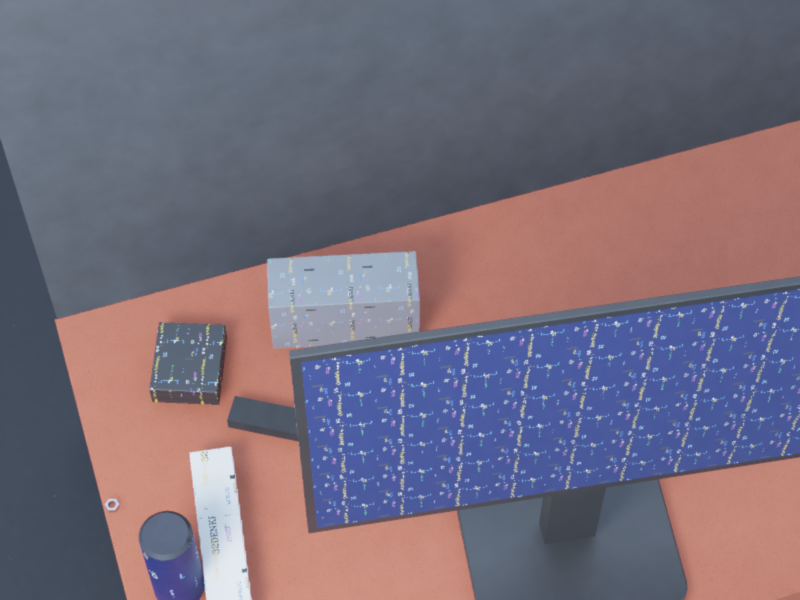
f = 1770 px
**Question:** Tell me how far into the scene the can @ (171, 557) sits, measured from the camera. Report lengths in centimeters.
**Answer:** From the lens, the can @ (171, 557) is about 171 cm away.

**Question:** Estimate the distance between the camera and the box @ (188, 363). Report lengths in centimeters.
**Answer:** Looking through the camera, the box @ (188, 363) is about 194 cm away.

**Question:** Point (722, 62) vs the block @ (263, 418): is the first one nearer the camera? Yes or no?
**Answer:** No.

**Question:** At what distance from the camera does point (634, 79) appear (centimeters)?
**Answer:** Seen from the camera, point (634, 79) lies at a depth of 252 cm.

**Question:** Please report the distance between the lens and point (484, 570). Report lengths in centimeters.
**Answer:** Seen from the camera, point (484, 570) lies at a depth of 183 cm.

